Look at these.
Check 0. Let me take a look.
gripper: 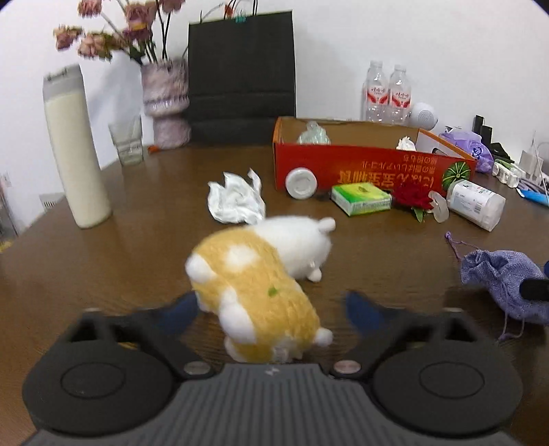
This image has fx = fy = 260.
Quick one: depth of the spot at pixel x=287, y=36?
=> 0.441 m.
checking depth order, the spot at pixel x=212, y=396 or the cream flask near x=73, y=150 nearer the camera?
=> The spot at pixel x=212, y=396.
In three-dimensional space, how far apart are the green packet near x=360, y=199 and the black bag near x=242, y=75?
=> 0.413 m.
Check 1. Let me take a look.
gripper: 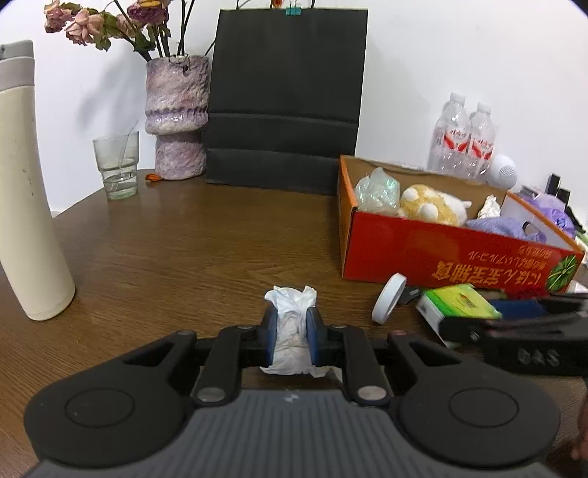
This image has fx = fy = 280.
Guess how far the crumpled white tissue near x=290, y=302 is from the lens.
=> 0.150 m.
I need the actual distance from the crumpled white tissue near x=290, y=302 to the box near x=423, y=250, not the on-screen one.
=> 0.140 m.
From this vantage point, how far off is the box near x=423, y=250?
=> 0.224 m.
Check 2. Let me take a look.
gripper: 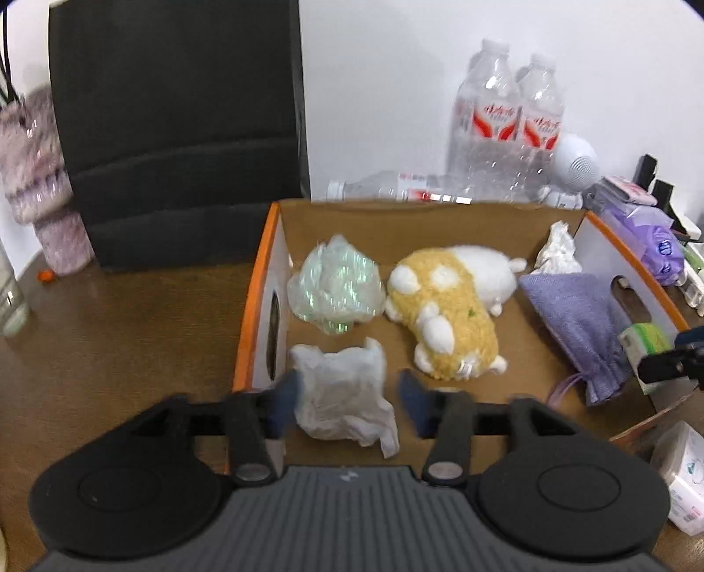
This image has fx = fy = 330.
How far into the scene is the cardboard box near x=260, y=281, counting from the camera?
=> 0.191 m.
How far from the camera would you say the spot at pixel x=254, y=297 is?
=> 0.181 m.
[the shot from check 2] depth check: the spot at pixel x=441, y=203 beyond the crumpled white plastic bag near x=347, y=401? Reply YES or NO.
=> YES.
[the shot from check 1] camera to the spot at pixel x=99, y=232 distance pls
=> 0.295 m.
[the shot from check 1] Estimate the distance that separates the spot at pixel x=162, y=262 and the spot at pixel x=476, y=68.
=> 0.670 m.
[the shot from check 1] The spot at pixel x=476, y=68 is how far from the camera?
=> 0.394 m.
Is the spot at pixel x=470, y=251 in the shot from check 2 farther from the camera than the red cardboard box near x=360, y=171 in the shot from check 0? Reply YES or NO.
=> NO.
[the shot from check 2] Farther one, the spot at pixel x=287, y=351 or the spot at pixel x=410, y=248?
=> The spot at pixel x=410, y=248.
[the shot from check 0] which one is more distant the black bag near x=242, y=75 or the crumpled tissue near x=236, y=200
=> The black bag.
